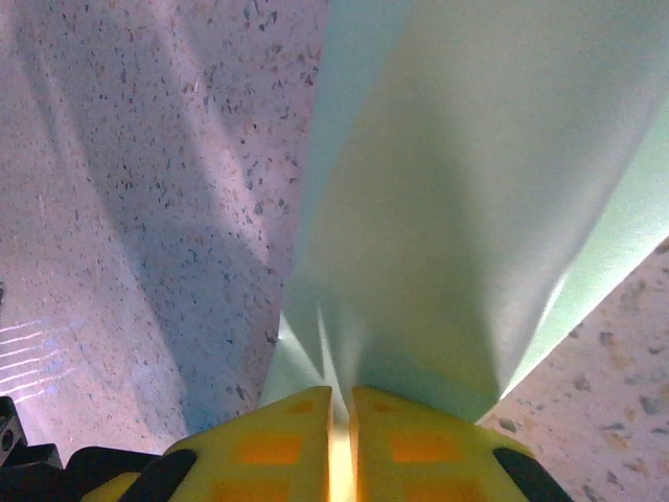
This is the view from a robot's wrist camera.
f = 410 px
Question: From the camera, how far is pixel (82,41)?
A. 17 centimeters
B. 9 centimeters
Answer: A

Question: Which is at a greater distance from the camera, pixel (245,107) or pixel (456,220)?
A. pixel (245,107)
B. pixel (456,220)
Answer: A

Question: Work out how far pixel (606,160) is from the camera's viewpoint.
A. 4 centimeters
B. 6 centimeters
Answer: B

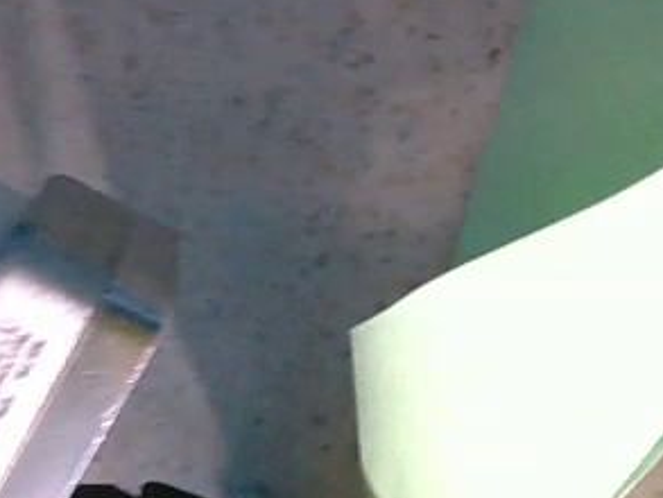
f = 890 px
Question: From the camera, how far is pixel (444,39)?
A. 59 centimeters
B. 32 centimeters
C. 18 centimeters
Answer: C

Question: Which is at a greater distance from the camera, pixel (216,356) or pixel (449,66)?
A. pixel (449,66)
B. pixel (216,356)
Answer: B

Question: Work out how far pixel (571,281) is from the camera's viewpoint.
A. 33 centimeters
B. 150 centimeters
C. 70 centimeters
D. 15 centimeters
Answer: D

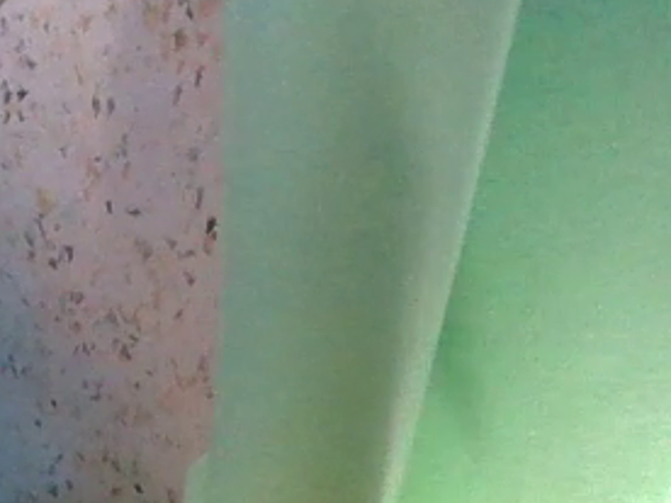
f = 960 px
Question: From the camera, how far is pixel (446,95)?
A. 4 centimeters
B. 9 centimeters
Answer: B

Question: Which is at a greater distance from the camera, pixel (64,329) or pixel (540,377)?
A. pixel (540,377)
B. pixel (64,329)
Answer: B

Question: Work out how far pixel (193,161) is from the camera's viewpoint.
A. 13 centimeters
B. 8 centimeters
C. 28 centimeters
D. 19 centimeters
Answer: A

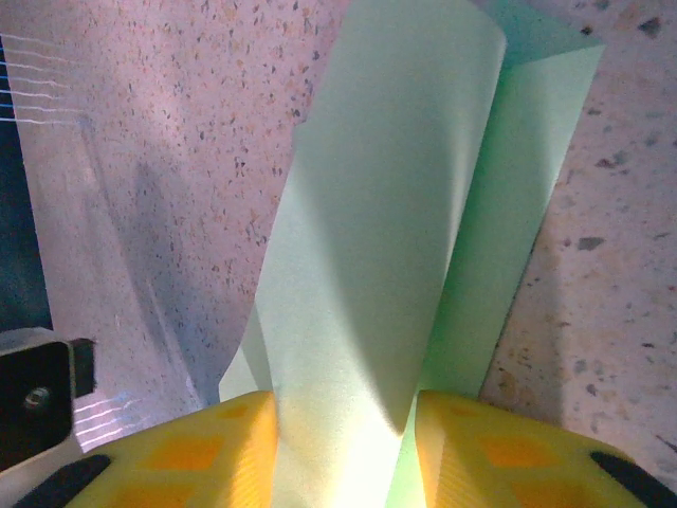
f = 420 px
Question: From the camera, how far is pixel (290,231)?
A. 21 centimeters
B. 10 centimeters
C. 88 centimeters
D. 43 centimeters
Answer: B

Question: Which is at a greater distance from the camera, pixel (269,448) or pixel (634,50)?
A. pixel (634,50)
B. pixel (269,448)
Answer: B

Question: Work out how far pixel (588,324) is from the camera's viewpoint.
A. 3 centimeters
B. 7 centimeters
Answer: B

